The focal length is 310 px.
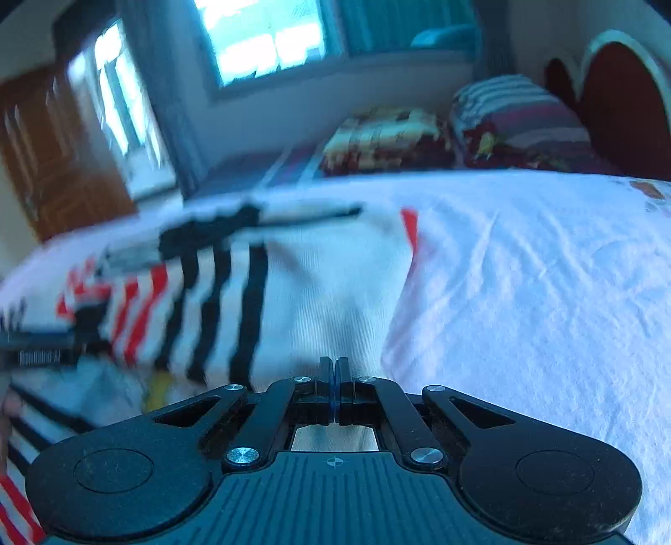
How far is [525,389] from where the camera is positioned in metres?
0.149

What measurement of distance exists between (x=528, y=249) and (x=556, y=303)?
0.069 m

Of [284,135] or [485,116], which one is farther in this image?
[284,135]

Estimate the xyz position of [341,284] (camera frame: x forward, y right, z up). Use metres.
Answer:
(0.220, 0.003, 0.004)

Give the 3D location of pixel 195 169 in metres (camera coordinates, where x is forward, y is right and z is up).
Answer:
(1.669, -0.873, 0.744)

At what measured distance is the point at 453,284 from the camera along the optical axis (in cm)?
22.3

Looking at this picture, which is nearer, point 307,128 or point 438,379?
point 438,379

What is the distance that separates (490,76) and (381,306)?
1.753 m

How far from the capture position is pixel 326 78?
1.425 m

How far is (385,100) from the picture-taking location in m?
1.459

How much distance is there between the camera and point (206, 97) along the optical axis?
1.503 meters

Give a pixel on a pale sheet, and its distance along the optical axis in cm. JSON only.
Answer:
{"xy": [524, 273], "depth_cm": 21.7}

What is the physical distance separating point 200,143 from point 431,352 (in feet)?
6.557

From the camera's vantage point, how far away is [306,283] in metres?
0.231

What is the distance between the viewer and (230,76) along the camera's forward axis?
152.1 centimetres

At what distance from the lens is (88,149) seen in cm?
161.2

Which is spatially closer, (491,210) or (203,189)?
(491,210)

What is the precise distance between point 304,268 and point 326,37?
177.2 centimetres
